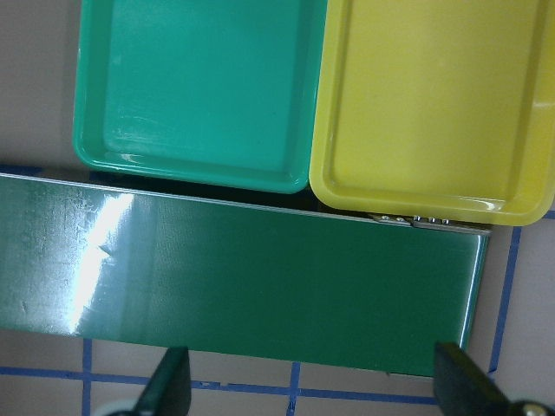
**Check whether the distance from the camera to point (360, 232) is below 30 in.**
yes

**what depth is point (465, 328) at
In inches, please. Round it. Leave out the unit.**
16

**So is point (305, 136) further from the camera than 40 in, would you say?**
no

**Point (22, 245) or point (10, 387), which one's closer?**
point (22, 245)

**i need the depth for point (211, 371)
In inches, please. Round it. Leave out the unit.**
19

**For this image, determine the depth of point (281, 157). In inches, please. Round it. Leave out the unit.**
17

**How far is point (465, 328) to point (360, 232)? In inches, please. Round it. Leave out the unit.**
6

